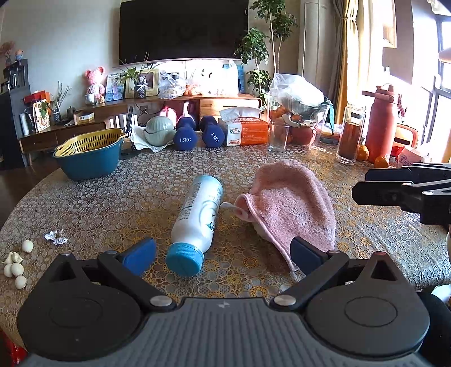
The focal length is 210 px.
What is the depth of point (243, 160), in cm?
51.5
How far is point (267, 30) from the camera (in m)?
1.476
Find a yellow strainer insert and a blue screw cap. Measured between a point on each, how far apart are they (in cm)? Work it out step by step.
Yellow strainer insert: at (92, 141), depth ≈ 48.7 cm
Blue screw cap: at (185, 259), depth ≈ 20.6 cm
Gap in the image plane ≈ 37.6 cm
Depth gap = 48.7 − 20.6 = 28.1 cm
Straight-line distance = √(gap in the image plane² + depth gap²) = √(37.6² + 28.1²) = 46.9 cm
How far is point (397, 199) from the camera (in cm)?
11.9
